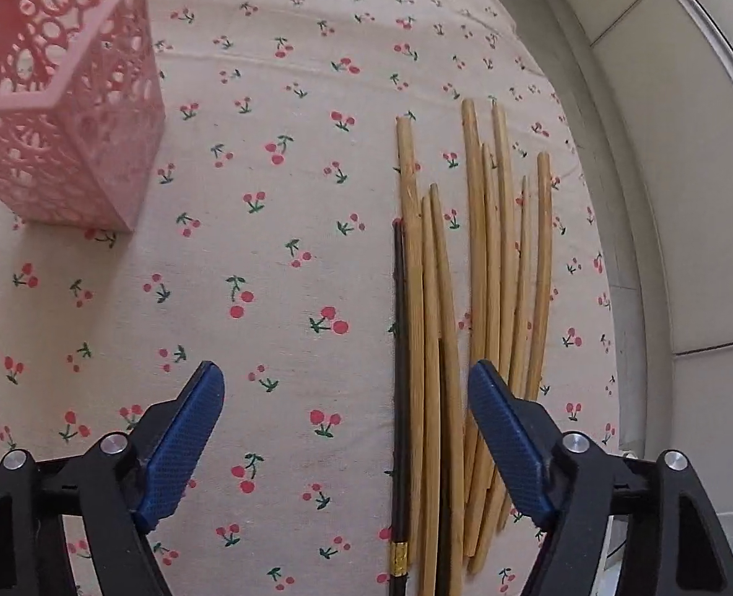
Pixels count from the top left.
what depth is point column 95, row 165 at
Around 9.5 cm
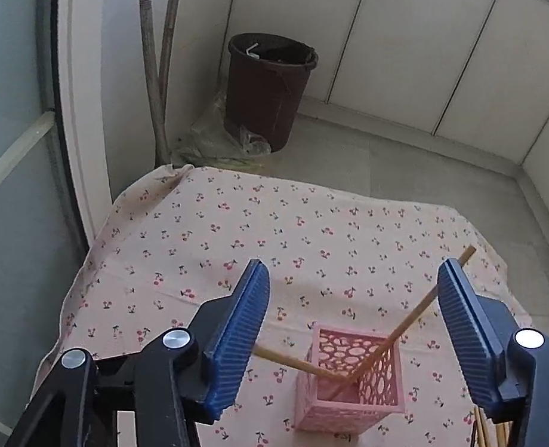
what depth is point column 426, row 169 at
Around 120.4 cm
